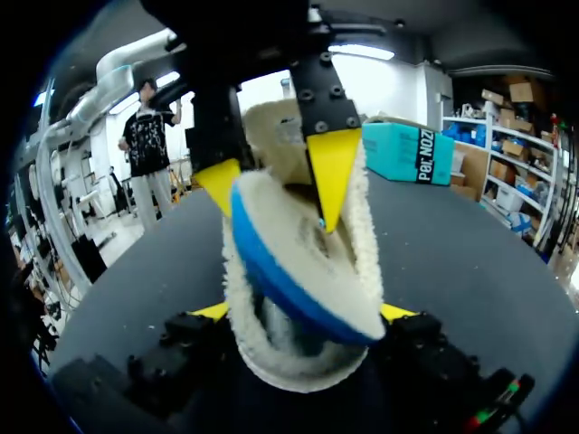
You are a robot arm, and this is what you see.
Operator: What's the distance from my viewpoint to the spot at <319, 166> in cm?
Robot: 6.7 centimetres
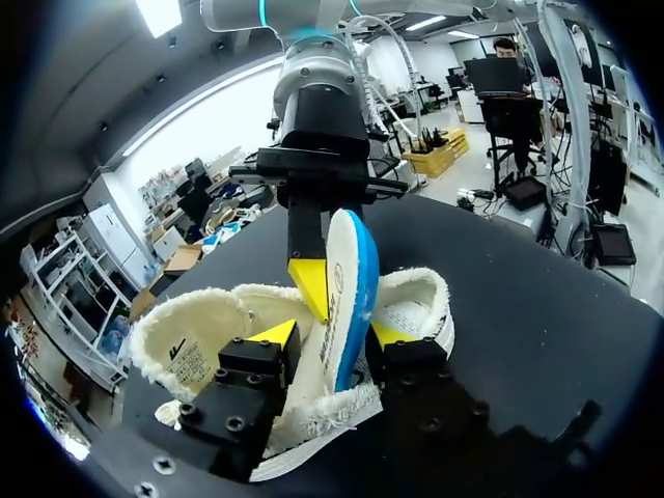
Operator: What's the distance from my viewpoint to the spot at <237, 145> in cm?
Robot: 369.4 centimetres
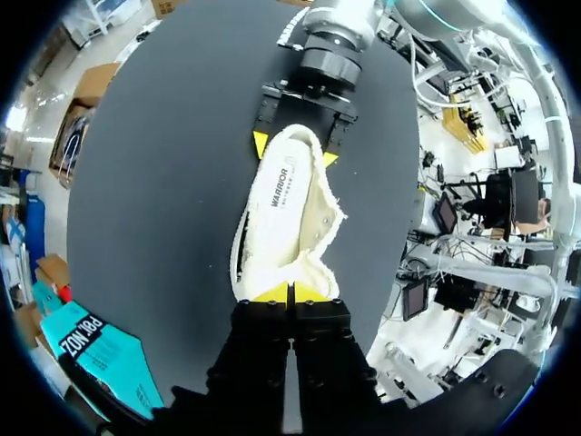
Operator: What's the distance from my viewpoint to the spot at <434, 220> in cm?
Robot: 92.2 centimetres
